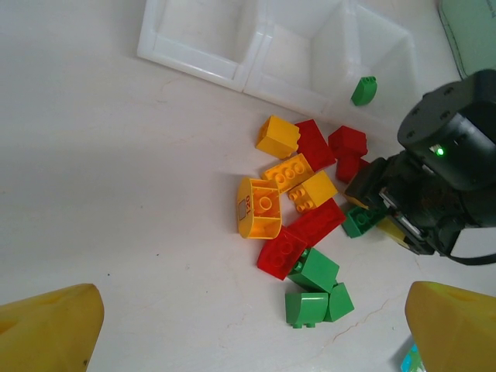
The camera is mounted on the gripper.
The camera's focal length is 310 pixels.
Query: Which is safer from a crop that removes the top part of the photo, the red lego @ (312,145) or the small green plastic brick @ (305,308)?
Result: The small green plastic brick
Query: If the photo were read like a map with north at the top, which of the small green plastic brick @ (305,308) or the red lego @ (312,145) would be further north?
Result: The red lego
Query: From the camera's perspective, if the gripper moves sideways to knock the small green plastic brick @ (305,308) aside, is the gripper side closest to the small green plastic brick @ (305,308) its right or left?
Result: Right
